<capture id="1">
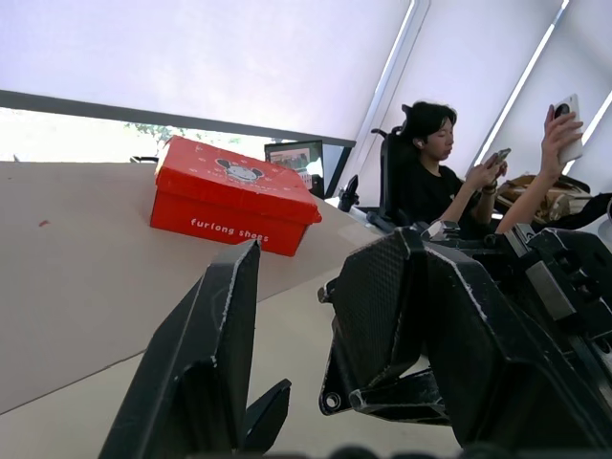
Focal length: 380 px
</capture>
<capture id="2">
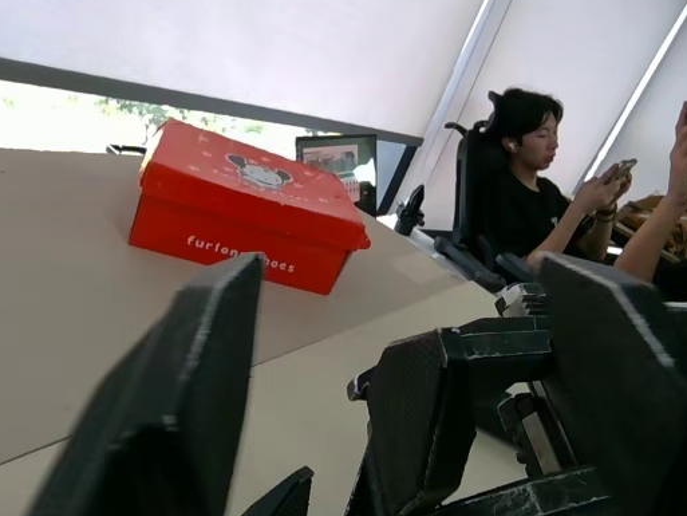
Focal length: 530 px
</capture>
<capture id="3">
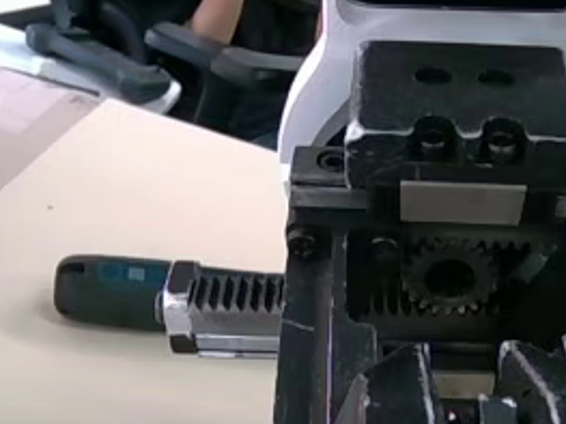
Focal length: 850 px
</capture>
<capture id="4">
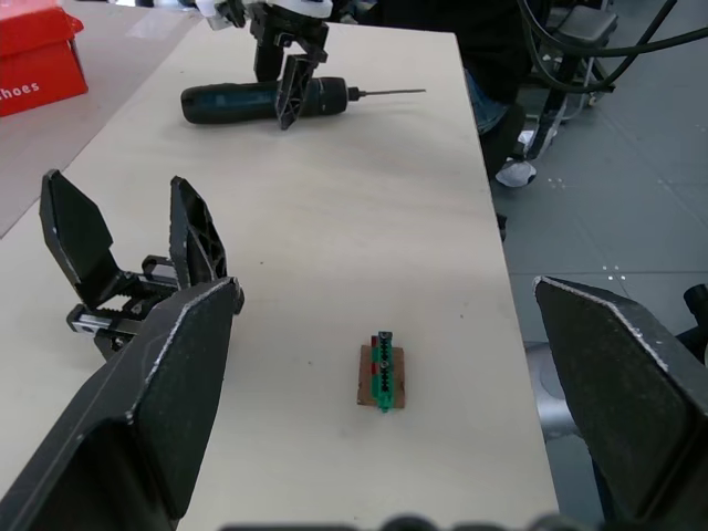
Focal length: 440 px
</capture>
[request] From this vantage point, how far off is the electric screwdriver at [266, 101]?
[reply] About 44.6 cm
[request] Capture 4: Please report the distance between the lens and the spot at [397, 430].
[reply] About 24.7 cm
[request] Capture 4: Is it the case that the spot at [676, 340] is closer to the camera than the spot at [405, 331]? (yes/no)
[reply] Yes
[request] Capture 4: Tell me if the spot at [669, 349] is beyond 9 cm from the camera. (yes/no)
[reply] No
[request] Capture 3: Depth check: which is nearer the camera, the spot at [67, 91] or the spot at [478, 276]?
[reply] The spot at [478, 276]
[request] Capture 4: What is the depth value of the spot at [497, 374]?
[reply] About 27.2 cm
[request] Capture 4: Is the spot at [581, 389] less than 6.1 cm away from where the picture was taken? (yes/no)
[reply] No
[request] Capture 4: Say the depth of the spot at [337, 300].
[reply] About 30.8 cm
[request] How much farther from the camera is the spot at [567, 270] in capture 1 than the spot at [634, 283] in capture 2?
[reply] 4.4 cm
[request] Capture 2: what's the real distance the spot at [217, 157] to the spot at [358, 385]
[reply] About 42.2 cm
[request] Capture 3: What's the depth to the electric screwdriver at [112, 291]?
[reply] About 45.7 cm
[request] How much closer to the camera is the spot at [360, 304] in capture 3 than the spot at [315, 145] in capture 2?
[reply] 88.1 cm
